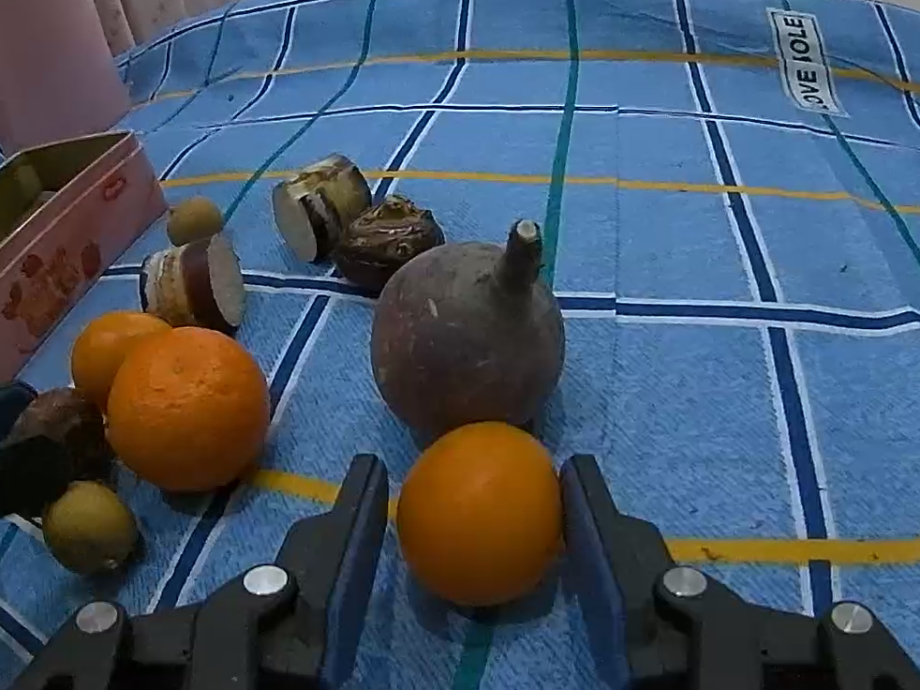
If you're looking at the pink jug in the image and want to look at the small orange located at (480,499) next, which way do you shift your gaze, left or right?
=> right
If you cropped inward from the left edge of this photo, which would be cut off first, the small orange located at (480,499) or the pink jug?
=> the pink jug
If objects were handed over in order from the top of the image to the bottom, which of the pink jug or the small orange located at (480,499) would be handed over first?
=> the pink jug
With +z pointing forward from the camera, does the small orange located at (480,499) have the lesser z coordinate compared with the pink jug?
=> yes
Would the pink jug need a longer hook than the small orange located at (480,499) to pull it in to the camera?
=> yes
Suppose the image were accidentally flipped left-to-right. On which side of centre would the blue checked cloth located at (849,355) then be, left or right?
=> left
